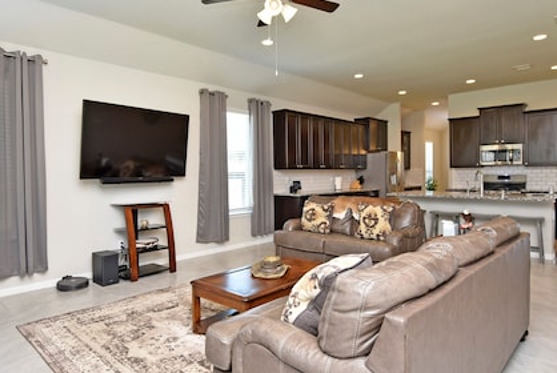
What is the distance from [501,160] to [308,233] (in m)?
5.26

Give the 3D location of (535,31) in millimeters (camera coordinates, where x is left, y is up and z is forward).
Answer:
(-3054, 1867, 5174)

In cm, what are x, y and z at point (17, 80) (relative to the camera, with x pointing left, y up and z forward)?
(277, 112, 382)

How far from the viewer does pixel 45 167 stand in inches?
163

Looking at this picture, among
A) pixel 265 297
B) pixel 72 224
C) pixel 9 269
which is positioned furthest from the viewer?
pixel 72 224

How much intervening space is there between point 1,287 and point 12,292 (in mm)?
120

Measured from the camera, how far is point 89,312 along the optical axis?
10.9 feet

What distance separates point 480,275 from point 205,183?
444 cm

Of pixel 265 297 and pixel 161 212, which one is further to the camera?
pixel 161 212

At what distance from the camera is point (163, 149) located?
5.27 m

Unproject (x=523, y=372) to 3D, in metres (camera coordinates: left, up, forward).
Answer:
(-1.51, -1.17, 2.59)

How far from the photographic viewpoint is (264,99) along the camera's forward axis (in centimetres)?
709

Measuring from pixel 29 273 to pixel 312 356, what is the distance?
378 cm

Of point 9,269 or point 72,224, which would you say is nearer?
point 9,269

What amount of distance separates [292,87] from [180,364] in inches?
222

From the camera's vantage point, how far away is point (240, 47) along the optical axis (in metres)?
5.24

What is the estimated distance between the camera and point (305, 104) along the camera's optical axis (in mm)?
8106

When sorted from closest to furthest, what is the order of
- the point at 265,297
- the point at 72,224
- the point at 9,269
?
1. the point at 265,297
2. the point at 9,269
3. the point at 72,224

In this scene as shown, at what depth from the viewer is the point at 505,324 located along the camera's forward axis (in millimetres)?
2451

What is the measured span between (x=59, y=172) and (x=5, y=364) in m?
2.50

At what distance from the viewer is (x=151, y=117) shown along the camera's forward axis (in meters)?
5.09

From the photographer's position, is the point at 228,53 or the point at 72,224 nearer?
the point at 72,224

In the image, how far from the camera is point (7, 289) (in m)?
3.78
